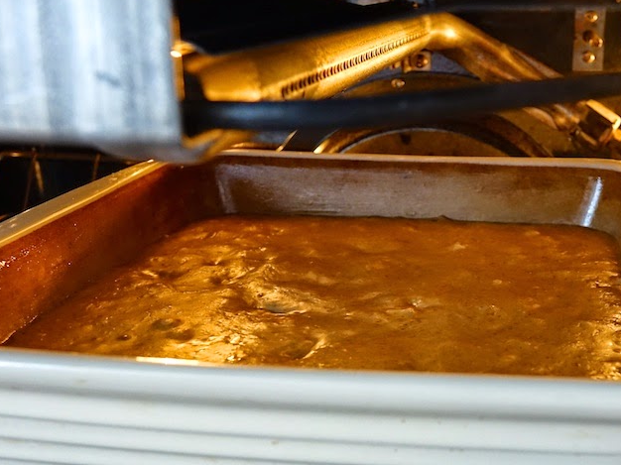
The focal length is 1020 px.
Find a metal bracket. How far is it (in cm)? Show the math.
Position in the image: (588, 39)
Edges: (587, 69), (589, 8)
Size in pixels = √((589 - 587)² + (69 - 8)²) = 61 px
Real size ≈ 3.9 cm
Depth = focal length · real size / size in pixels = 1020 · 3.9 / 61 = 65.2 cm
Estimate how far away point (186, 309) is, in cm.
43.8
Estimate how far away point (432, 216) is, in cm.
53.2
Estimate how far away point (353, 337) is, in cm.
41.8
